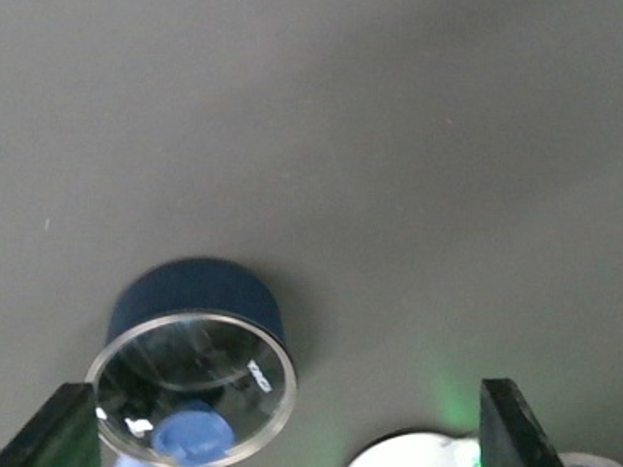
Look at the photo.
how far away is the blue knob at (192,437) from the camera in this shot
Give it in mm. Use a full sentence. From the lens, the blue knob at (192,437) is about 525 mm away.
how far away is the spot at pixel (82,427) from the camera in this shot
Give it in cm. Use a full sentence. The spot at pixel (82,427) sits 14.9 cm from the camera.
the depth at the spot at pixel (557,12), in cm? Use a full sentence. The distance between the lens and the spot at pixel (557,12) is 51.6 cm.
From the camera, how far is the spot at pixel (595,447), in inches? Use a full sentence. Seen from the camera, the spot at pixel (595,447) lies at a depth of 31.9 in.
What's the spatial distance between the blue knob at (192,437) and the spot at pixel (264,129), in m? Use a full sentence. The blue knob at (192,437) and the spot at pixel (264,129) sit about 0.249 m from each other.
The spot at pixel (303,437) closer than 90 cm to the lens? yes
